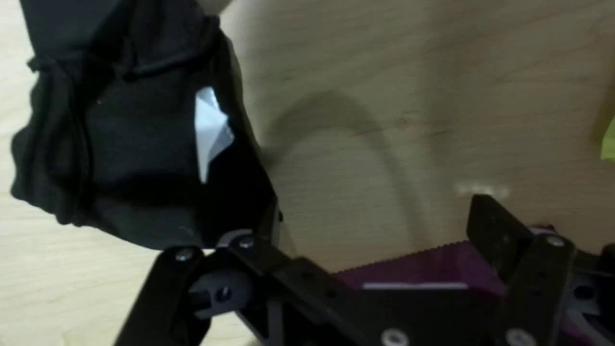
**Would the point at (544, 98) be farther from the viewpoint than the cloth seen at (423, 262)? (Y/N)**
N

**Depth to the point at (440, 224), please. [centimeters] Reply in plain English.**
The point at (440, 224) is at a depth of 20.4 centimeters.

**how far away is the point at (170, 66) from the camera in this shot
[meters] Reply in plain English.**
The z-distance from the camera to the point at (170, 66) is 0.131 meters.

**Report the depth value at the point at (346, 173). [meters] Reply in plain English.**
Relative to the camera, the point at (346, 173) sits at a depth of 0.194 meters.

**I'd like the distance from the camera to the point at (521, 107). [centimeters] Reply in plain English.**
The range from the camera to the point at (521, 107) is 17.7 centimeters.

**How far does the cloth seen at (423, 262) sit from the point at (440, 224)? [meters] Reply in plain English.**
The distance from the point at (440, 224) to the cloth seen at (423, 262) is 0.027 meters.

